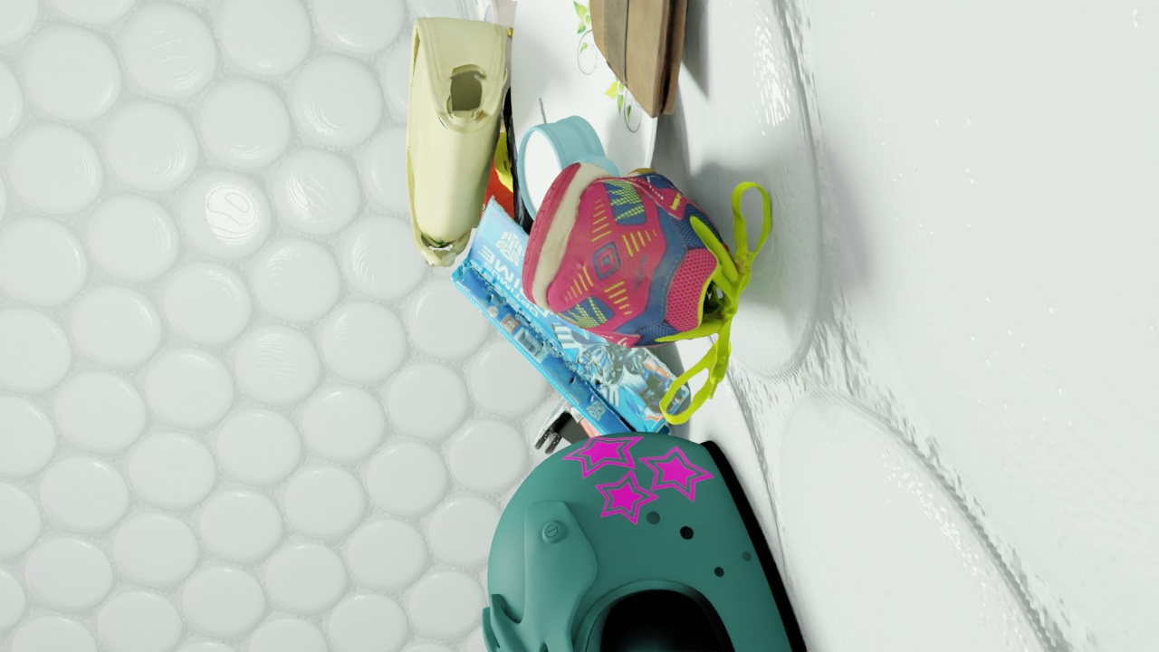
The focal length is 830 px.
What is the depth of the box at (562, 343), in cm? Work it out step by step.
Edge pixels: (472, 239), (665, 428)
True size across the view ≈ 24.4 cm
Size in the image = √((665 − 472)² + (428 − 239)²) = 270 px
Depth = focal length × true size ÷ size in the image = 830 × 24.4 ÷ 270 = 75.0 cm
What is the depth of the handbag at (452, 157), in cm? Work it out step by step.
Edge pixels: (463, 18), (442, 266)
True size across the view ≈ 22.3 cm
Size in the image = √((463 − 442)² + (266 − 18)²) = 249 px
Depth = focal length × true size ÷ size in the image = 830 × 22.3 ÷ 249 = 74.3 cm
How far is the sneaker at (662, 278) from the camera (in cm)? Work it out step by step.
Edge pixels: (749, 182), (671, 425)
True size across the view ≈ 13.3 cm
Size in the image = √((749 − 671)² + (425 − 182)²) = 255 px
Depth = focal length × true size ÷ size in the image = 830 × 13.3 ÷ 255 = 43.3 cm
